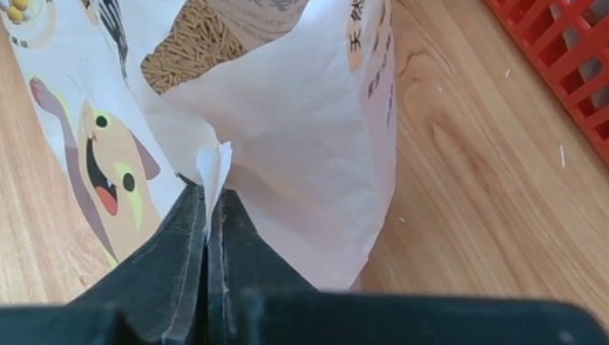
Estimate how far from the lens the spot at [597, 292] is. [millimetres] about 331 mm
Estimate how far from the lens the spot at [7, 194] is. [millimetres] about 312 mm
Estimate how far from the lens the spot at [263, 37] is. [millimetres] about 125 mm
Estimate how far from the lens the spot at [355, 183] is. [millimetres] about 159 mm
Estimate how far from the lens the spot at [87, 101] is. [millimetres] about 211 mm
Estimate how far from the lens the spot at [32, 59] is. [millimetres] about 222 mm
